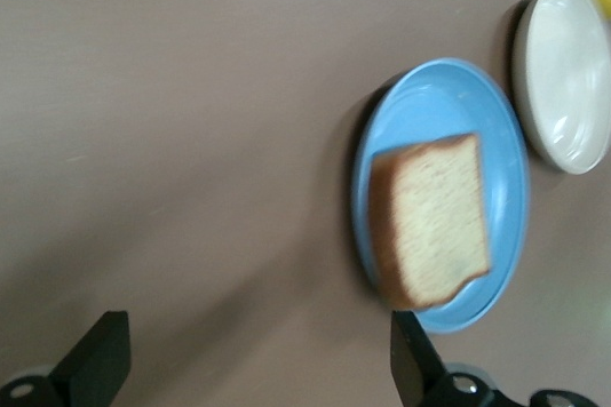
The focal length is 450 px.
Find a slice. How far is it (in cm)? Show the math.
Location: (425, 198)
Opposite edges: (420, 144), (435, 304)
Size in pixels = sqrt((435 - 420)**2 + (304 - 144)**2) = 161 px
Actual size ~ 10.7 cm
Distance = focal length * actual size / size in pixels = 450 * 10.7 / 161 = 29.9 cm
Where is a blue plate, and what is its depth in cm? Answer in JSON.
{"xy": [447, 96], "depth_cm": 35.6}
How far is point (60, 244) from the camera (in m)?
0.20
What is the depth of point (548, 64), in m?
0.46
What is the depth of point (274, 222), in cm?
26.8
